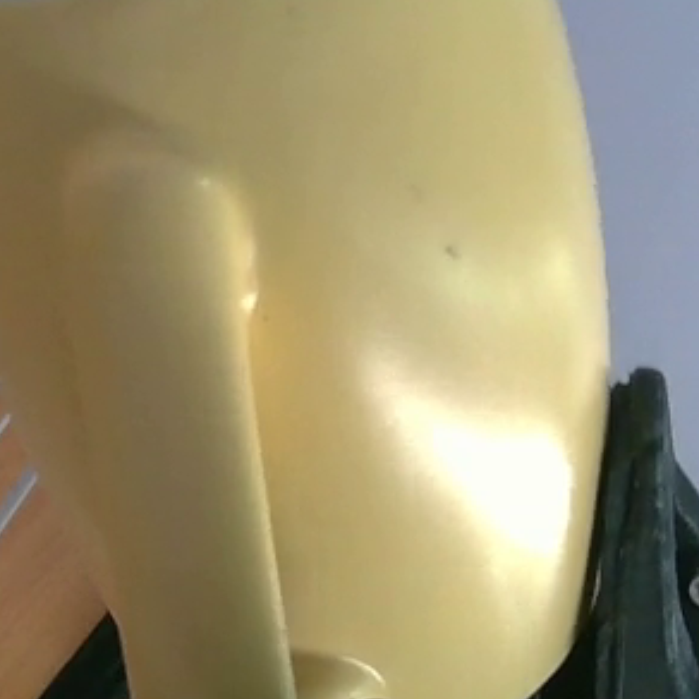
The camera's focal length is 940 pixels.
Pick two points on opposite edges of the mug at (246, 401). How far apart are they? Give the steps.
Real size ≈ 6.6 cm
Edges: (35, 462), (604, 299)
Apparent size = √((604 - 35)² + (462 - 299)²) = 592 px
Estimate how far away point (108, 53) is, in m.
0.071
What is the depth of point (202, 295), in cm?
7.5
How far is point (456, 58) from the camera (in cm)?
8.0
